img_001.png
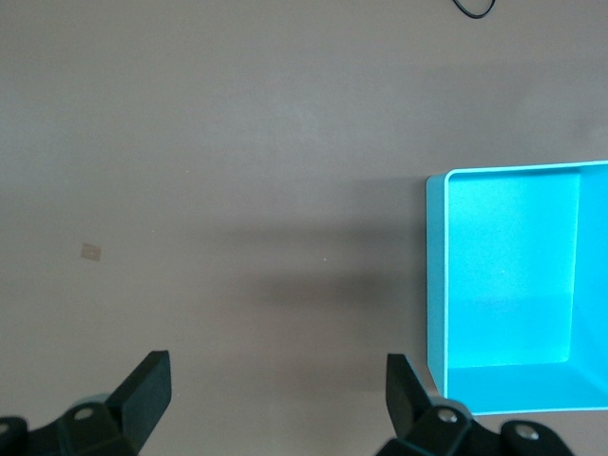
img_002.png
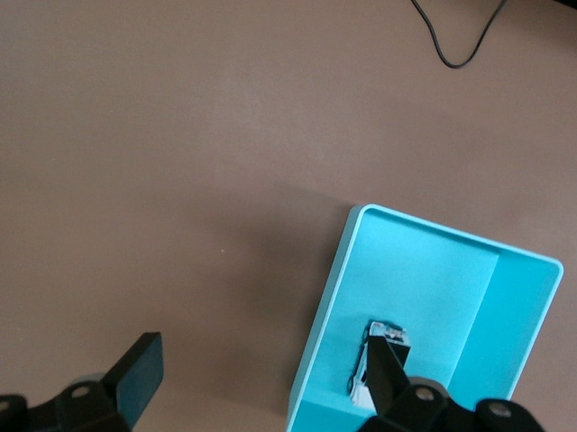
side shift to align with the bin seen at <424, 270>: Right by 8 inches
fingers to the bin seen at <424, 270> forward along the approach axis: 13 inches
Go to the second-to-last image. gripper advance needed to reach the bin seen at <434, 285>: 13 inches
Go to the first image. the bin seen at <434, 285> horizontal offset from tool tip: Right by 8 inches
